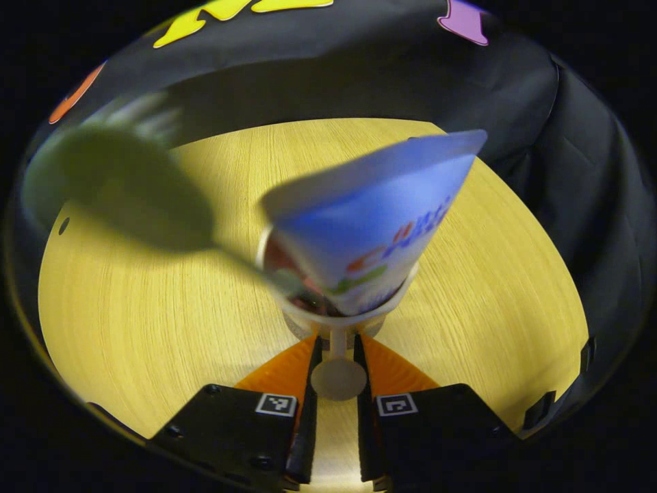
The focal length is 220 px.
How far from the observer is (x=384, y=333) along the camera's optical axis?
167 mm

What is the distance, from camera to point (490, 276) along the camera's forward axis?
0.636ft

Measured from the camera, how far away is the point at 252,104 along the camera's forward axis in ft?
1.015

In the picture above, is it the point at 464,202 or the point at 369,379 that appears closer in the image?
the point at 369,379

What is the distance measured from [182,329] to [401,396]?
194 millimetres

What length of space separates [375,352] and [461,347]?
0.118 meters

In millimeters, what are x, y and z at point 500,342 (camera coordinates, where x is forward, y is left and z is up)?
(151, -175, -112)

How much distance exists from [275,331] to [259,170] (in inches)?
9.31

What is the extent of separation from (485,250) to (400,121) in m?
0.353

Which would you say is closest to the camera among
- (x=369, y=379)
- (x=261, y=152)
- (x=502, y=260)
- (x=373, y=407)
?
(x=373, y=407)

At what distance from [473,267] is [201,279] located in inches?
11.19

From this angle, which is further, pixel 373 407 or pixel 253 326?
pixel 253 326

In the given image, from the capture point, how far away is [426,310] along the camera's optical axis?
17.6 centimetres

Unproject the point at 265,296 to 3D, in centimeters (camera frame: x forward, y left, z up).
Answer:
(18.4, 5.6, -4.9)

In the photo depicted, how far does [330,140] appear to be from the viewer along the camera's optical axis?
32.3 cm

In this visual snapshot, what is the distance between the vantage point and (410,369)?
83 millimetres

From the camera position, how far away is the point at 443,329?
0.165 m

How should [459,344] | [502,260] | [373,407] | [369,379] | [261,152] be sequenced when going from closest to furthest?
1. [373,407]
2. [369,379]
3. [459,344]
4. [502,260]
5. [261,152]

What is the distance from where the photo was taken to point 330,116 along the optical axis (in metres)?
0.379

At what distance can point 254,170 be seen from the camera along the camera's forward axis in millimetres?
278

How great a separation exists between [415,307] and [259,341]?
5.53 inches

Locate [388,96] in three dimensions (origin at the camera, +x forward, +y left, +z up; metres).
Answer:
(0.331, -0.115, 0.346)

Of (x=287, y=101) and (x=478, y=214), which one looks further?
(x=287, y=101)
